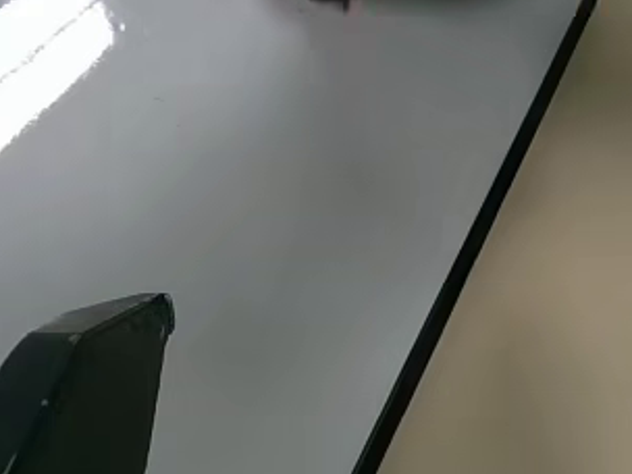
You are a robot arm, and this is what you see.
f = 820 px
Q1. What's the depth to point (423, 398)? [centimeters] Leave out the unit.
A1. 17.4

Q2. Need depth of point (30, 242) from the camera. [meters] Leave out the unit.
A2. 0.141

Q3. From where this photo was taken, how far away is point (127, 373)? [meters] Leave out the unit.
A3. 0.090

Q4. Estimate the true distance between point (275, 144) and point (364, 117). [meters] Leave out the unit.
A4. 0.024

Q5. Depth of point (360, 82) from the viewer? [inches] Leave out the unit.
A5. 7.3

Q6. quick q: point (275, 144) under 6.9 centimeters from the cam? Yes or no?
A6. no

